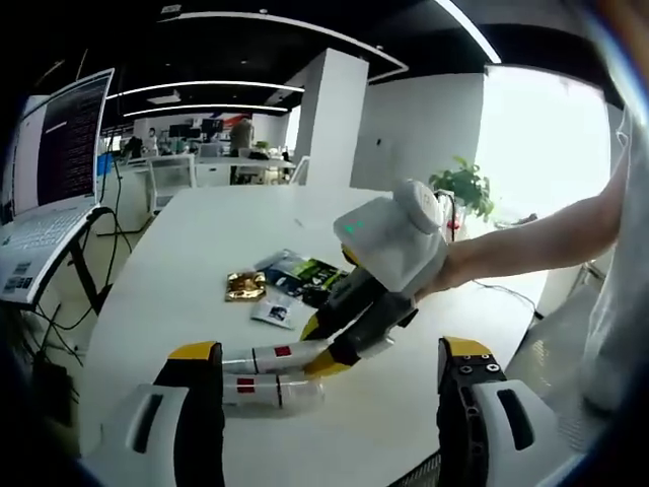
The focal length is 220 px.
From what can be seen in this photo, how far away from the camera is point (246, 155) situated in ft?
10.775

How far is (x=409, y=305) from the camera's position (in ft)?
0.515

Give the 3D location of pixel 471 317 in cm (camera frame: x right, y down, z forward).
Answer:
(25.7, 13.4, 31.3)

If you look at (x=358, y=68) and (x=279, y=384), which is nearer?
(x=279, y=384)

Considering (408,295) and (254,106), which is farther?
(254,106)

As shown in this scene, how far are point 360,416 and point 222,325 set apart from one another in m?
0.198

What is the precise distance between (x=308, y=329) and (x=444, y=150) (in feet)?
9.647

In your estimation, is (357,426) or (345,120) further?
(345,120)

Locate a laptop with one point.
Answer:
(51,193)

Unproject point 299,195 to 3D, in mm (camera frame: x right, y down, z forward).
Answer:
(-136, -218, 953)

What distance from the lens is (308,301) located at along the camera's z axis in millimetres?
313

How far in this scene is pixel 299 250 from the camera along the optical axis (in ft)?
1.521

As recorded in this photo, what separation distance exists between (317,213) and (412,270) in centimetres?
60.4

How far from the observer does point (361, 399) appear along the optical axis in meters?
0.178

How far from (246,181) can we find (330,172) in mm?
1692

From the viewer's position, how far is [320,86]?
7.671ft

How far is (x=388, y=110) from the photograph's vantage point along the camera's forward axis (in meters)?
3.031

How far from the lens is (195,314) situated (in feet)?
0.798

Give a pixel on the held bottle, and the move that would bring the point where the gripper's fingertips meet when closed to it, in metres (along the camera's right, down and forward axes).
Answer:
(272, 356), offset (-0.054, 0.060, 0.061)
